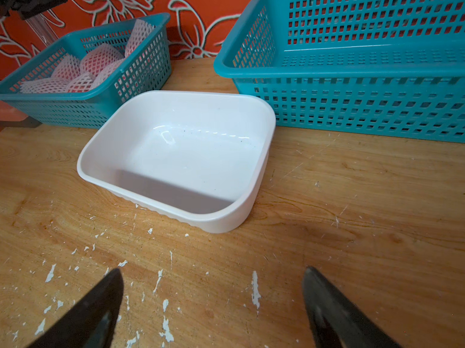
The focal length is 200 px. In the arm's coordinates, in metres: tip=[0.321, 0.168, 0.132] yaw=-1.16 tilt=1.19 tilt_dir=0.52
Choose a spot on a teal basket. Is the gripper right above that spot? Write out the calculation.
Teal basket: at (373, 74)
Spot straight below the gripper: (247, 313)
Offset right in the picture ≈ 0.135 m
Offset up in the picture ≈ 0.143 m
Picture right, in the arm's axes = (cos(yaw), sin(yaw)) = (cos(-1.16), sin(-1.16)) = (0.399, -0.917)
Picture up, in the arm's axes = (-sin(yaw), cos(yaw)) = (0.917, 0.399)
Move = offset right × picture right + offset up × picture up = 0.135 × (0.399, -0.917) + 0.143 × (0.917, 0.399) = (0.185, -0.067) m
Target = tip + move = (0.321, 0.168) + (0.185, -0.067) = (0.506, 0.101) m
Distance to move = √(0.185² + (-0.067)²) = 0.197 m
Lined up (within 0.02 m)? 0.197 ≥ 0.02, so no
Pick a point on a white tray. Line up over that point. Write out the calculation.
White tray: at (176, 153)
Spot straight below the gripper: (247, 313)
Offset right in the picture ≈ -0.095 m
Offset up in the picture ≈ 0.201 m
Picture right, in the arm's axes = (cos(yaw), sin(yaw)) = (cos(-1.16), sin(-1.16)) = (0.399, -0.917)
Picture up, in the arm's axes = (-sin(yaw), cos(yaw)) = (0.917, 0.399)
Move = offset right × picture right + offset up × picture up = -0.095 × (0.399, -0.917) + 0.201 × (0.917, 0.399) = (0.146, 0.167) m
Target = tip + move = (0.321, 0.168) + (0.146, 0.167) = (0.467, 0.335) m
Distance to move = √(0.146² + 0.167²) = 0.222 m
Lined up to begin with (within 0.02 m)? 0.222 ≥ 0.02, so no
